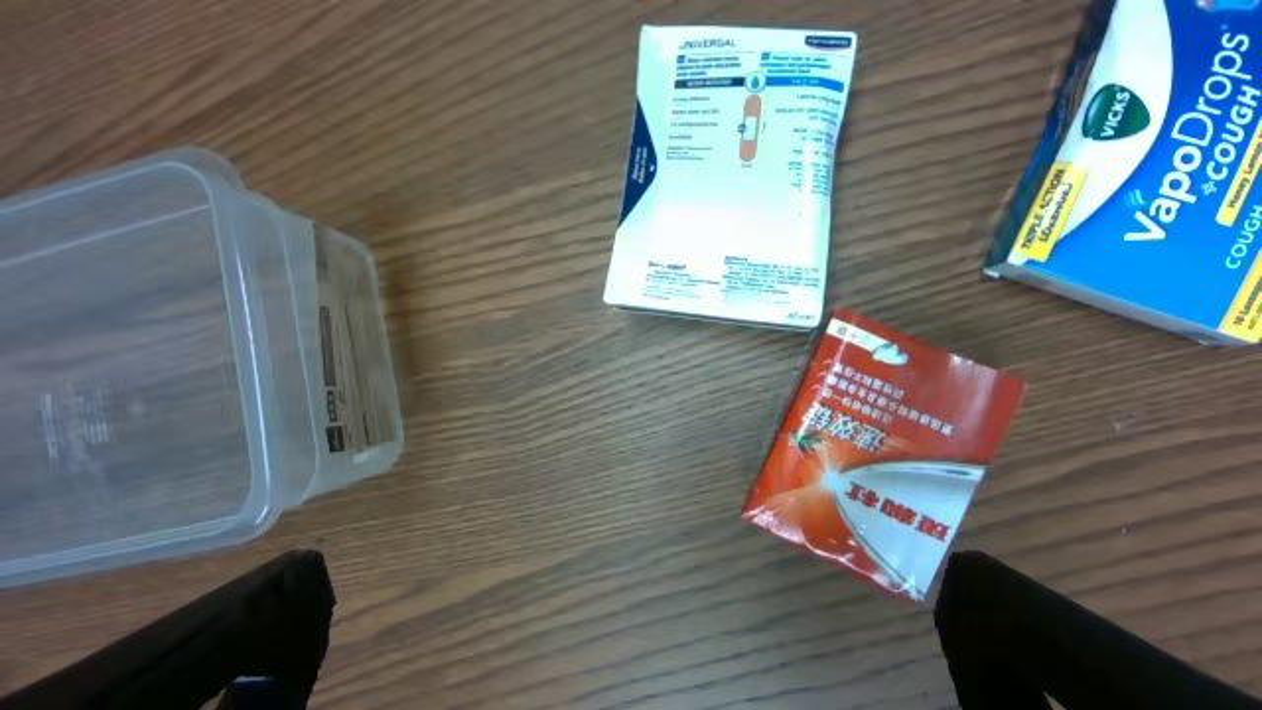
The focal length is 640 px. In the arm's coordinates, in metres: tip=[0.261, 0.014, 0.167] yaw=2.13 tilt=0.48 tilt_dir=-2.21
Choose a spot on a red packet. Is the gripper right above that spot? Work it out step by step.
Red packet: pixel (900, 411)
Going straight down, the gripper lands at: (705, 442)
Error right in the picture: about 0.072 m
Error up in the picture: about 0.017 m
Picture right, in the arm's axes = (cos(yaw), sin(yaw)) = (cos(2.13), sin(2.13)) = (-0.531, 0.848)
Picture up, in the arm's axes = (-sin(yaw), cos(yaw)) = (-0.848, -0.531)
Move = error right * picture right + error up * picture up = 0.072 * (-0.531, 0.848) + 0.017 * (-0.848, -0.531) = (-0.053, 0.052) m
Goal = tip + move = (0.261, 0.014) + (-0.053, 0.052) = (0.208, 0.066) m
Length of the move = sqrt((-0.053)^2 + 0.052^2) = 0.074 m
Lined up (within 0.02 m)? 0.074 >= 0.02, so no
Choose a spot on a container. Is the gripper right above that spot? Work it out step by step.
Container: pixel (200, 405)
Going straight down, the gripper lands at: (705, 442)
Error right in the picture: about -0.258 m
Error up in the picture: about 0.009 m
Picture right, in the arm's axes = (cos(yaw), sin(yaw)) = (cos(2.13), sin(2.13)) = (-0.531, 0.848)
Picture up, in the arm's axes = (-sin(yaw), cos(yaw)) = (-0.848, -0.531)
Move = error right * picture right + error up * picture up = -0.258 * (-0.531, 0.848) + 0.009 * (-0.848, -0.531) = (0.129, -0.224) m
Goal = tip + move = (0.261, 0.014) + (0.129, -0.224) = (0.390, -0.210) m
Length of the move = sqrt(0.129^2 + (-0.224)^2) = 0.258 m
Lined up (within 0.02 m)? 0.258 >= 0.02, so no
